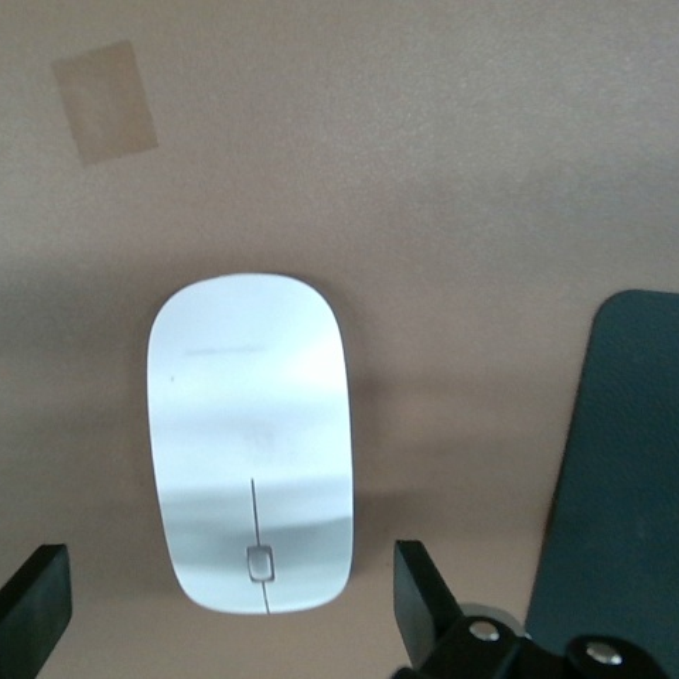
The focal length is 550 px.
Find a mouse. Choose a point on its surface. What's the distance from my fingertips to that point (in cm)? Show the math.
Where the fingertips would meet: pixel (234, 552), depth: about 16.4 cm
Mouse: pixel (253, 461), depth: about 15.9 cm
Ahead = object depth - fingertip depth = 15.9 - 16.4 = -0.5 cm
Right of the fingertips: about 0.6 cm
Down from the fingertips: about -2.9 cm
Straight-line distance = sqrt(ahead^2 + right^2 + down^2) = sqrt((-0.5)^2 + 0.6^2 + (-2.9)^2) = 3.0 cm
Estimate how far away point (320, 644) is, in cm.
19.5
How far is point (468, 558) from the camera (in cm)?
18.7
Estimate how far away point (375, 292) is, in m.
0.17
